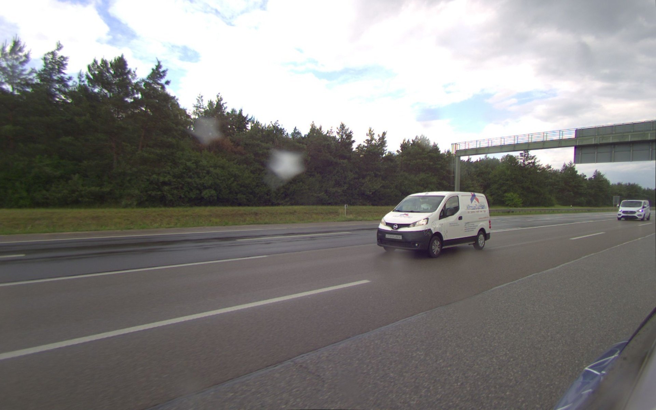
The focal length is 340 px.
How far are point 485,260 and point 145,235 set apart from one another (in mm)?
12381

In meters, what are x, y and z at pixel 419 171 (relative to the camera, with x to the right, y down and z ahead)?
(14.97, -4.42, 53.03)

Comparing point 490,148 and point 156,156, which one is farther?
point 490,148

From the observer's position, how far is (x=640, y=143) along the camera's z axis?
31.8 metres

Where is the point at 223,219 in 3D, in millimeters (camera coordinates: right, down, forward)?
(-7060, 1279, 24064)

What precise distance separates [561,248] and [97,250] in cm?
1442

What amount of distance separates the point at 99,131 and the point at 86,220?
754 cm

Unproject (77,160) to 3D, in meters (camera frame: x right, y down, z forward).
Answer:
(-19.40, -3.07, 26.68)

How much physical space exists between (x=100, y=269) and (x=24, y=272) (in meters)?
1.35

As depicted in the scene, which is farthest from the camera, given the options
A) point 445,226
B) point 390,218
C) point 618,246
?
point 618,246

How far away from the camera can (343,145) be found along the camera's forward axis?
154 feet

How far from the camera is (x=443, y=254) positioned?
368 inches

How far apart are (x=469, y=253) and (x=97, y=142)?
30.8 meters

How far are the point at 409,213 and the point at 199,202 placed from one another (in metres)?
21.5

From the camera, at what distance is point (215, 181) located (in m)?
27.5

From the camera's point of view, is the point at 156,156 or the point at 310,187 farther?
the point at 310,187

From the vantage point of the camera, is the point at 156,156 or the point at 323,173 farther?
the point at 323,173

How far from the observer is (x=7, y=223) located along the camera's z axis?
1728 centimetres

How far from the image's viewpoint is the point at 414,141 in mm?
54559

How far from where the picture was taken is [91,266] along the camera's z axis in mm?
7501

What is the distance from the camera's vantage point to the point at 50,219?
1862 cm

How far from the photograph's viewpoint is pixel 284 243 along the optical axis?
38.7ft

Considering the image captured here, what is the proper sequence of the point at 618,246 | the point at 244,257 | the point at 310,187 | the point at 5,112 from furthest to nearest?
1. the point at 310,187
2. the point at 5,112
3. the point at 618,246
4. the point at 244,257
